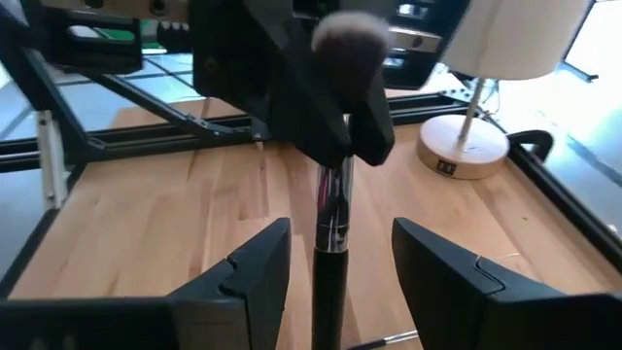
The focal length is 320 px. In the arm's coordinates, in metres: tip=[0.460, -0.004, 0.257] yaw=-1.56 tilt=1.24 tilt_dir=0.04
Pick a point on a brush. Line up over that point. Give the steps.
Brush: pixel (351, 42)
Spot straight below the gripper: (347, 229)
Offset right in the image: about 0.003 m
Offset up in the image: about 0.025 m
Image right, in the arm's axes = (cos(yaw), sin(yaw)) = (cos(-1.56), sin(-1.56)) = (0.011, -1.000)
Image up, in the arm's axes = (-sin(yaw), cos(yaw)) = (1.000, 0.011)
Move = offset right * image right + offset up * image up = 0.003 * (0.011, -1.000) + 0.025 * (1.000, 0.011) = (0.025, -0.003) m
New position = tip + move = (0.460, -0.004) + (0.025, -0.003) = (0.485, -0.007) m
Distance to move = sqrt(0.025^2 + (-0.003)^2) = 0.025 m
Lined up before the move (within 0.02 m)? 0.025 >= 0.02, so no
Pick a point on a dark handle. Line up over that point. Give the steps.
Dark handle: pixel (328, 262)
Spot straight below the gripper: (347, 229)
Offset right in the image: about -0.007 m
Offset up in the image: about -0.011 m
Image right, in the arm's axes = (cos(yaw), sin(yaw)) = (cos(-1.56), sin(-1.56)) = (0.011, -1.000)
Image up, in the arm's axes = (-sin(yaw), cos(yaw)) = (1.000, 0.011)
Move = offset right * image right + offset up * image up = -0.007 * (0.011, -1.000) + (-0.011) * (1.000, 0.011) = (-0.011, 0.007) m
New position = tip + move = (0.460, -0.004) + (-0.011, 0.007) = (0.449, 0.003) m
Distance to move = sqrt((-0.011)^2 + 0.007^2) = 0.013 m
Lined up before the move (within 0.02 m)? 0.013 < 0.02, so yes
